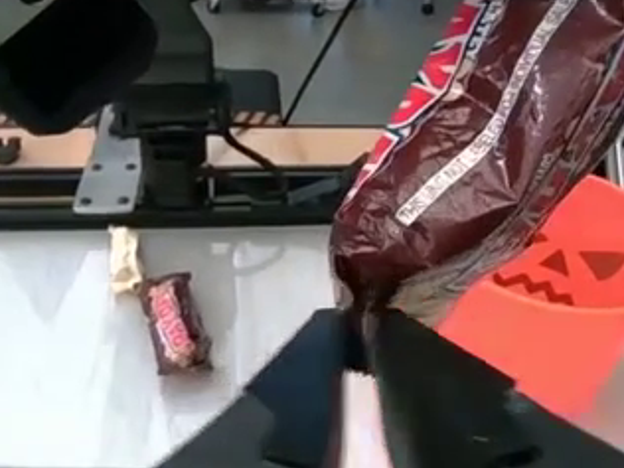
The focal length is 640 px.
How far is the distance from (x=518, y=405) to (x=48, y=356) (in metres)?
0.419

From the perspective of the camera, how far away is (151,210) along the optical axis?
545 mm

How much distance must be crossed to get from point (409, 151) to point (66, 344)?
0.397 meters

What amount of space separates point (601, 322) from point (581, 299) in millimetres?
112

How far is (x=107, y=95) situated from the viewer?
0.150 m

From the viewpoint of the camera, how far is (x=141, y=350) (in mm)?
441

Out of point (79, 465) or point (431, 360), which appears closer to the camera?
point (431, 360)

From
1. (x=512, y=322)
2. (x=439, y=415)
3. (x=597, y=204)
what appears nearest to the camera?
(x=439, y=415)

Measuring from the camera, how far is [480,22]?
0.104 m

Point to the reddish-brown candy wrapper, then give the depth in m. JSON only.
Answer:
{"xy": [504, 101], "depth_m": 0.098}

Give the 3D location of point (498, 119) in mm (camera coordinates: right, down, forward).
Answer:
(28, -17, 98)

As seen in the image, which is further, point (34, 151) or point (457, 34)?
point (34, 151)

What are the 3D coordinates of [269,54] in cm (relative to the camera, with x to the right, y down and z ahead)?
(-19.4, -81.5, 290.5)

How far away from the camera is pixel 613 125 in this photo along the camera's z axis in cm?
10.0

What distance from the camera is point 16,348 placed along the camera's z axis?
43.5cm

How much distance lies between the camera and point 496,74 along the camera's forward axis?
10.0 centimetres

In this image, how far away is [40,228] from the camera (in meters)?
0.542

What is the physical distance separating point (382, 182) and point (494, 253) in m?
0.021
